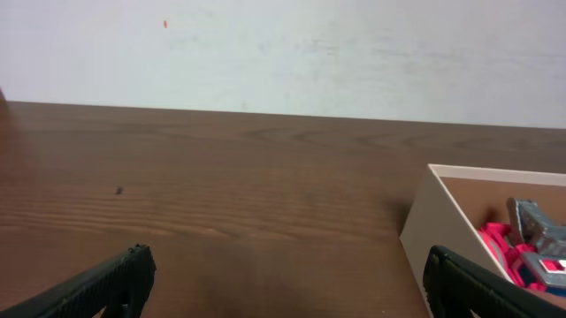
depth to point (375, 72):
574mm
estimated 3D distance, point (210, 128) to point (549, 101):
716mm
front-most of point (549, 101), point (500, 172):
point (500, 172)
